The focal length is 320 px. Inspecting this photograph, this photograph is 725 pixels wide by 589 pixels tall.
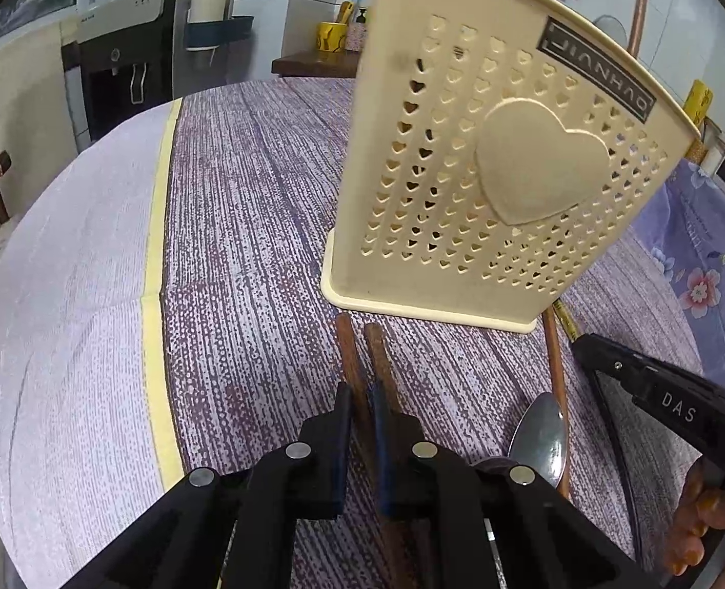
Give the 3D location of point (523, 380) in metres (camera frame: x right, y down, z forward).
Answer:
(0.086, 0.045, 0.148)

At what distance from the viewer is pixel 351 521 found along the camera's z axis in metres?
0.09

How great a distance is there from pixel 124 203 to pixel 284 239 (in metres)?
0.13

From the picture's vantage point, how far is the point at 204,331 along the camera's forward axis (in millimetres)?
132

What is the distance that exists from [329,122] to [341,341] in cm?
26.6

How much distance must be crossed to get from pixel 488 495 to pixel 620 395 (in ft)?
0.58

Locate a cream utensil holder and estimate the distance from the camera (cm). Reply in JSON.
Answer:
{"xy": [503, 185], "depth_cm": 9.7}

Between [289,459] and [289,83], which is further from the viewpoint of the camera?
[289,83]

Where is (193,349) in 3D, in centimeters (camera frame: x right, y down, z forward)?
(-7.5, 2.4, 12.5)

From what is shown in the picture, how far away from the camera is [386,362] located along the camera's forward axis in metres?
0.14

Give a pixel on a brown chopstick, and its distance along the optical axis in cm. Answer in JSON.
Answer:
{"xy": [346, 344], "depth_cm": 14.1}

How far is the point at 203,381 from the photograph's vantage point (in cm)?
11.7

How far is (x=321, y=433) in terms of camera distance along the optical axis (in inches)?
3.31

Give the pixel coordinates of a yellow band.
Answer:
[154,272]

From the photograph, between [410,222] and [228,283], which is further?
[228,283]

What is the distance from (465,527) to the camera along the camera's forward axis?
0.155ft

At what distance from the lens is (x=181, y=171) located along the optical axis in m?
0.21

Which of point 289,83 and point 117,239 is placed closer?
point 117,239

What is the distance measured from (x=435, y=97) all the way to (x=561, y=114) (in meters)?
0.04

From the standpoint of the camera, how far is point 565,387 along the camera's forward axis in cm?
15.1
